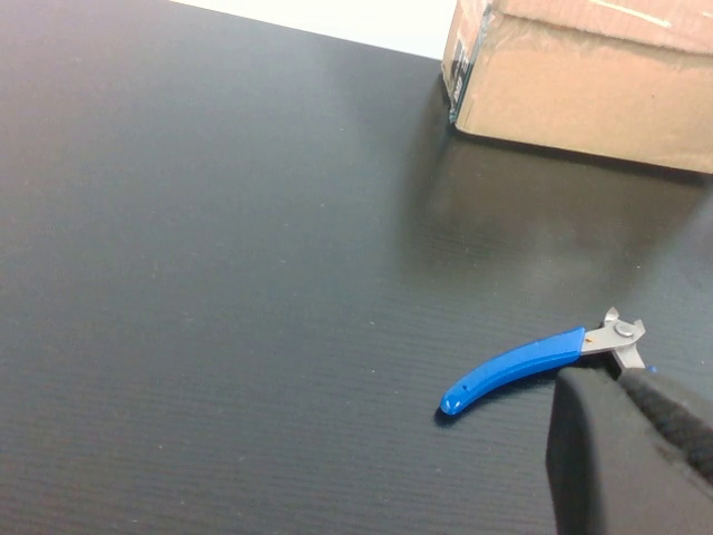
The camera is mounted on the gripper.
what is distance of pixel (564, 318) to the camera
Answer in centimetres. 32.1 cm
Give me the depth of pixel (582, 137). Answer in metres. 0.440 m
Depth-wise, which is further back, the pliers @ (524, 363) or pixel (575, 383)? the pliers @ (524, 363)
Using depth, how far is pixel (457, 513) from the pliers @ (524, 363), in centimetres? 7.2 cm
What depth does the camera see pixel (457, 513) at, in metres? 0.233 m
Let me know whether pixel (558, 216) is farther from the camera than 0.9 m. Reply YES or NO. NO
